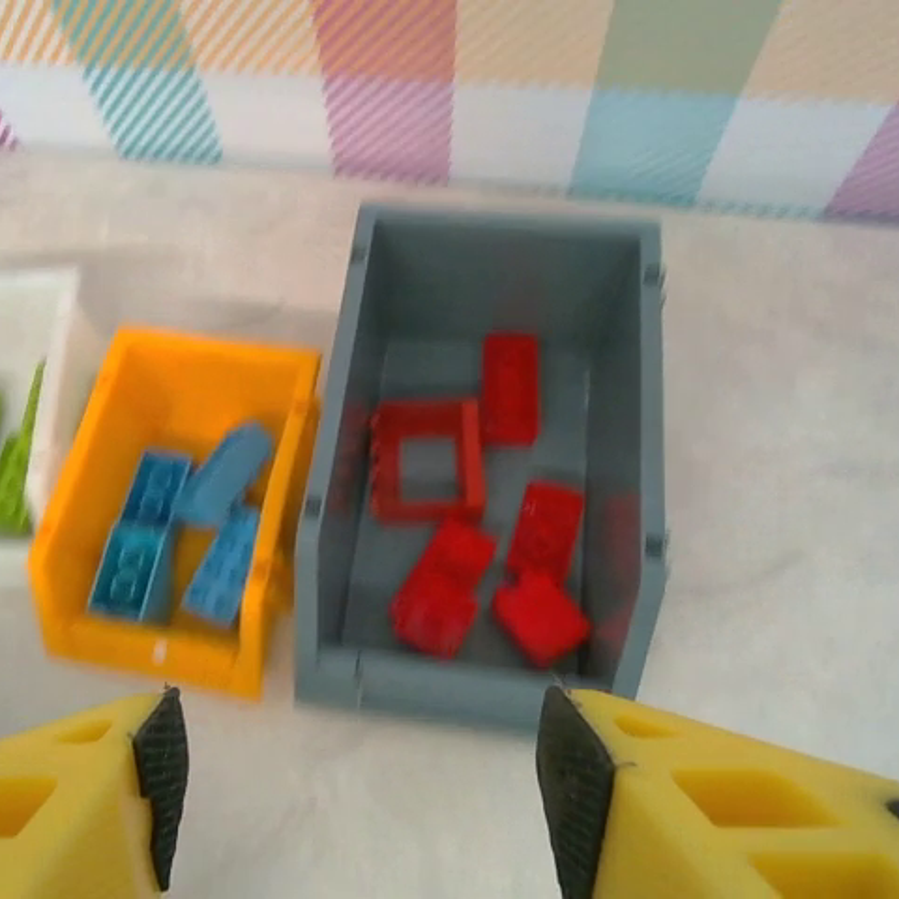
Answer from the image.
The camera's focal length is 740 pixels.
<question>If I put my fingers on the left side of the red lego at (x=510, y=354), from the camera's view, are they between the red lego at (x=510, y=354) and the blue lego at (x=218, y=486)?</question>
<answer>Yes.</answer>
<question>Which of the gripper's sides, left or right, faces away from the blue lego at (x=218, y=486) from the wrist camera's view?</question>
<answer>Right.</answer>
